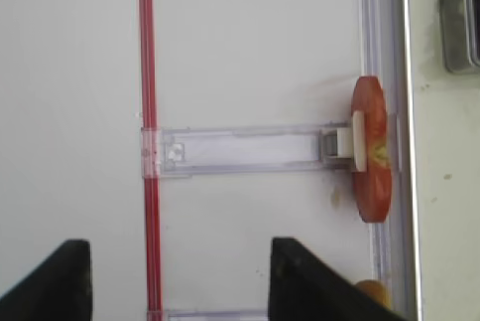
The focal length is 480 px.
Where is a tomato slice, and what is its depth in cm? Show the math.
Position in the image: (371, 184)
Edge pixels: (370, 76), (373, 221)
Size in the image = sqrt((373 - 370)**2 + (221 - 76)**2) = 145 px
Physical size ~ 9.1 cm
Depth = focal length * physical size / size in the image = 480 * 9.1 / 145 = 30.1 cm
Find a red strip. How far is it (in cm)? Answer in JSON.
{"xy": [149, 94], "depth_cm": 37.3}
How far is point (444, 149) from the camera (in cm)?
35.3
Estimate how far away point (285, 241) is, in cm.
11.4
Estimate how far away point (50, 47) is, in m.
0.380
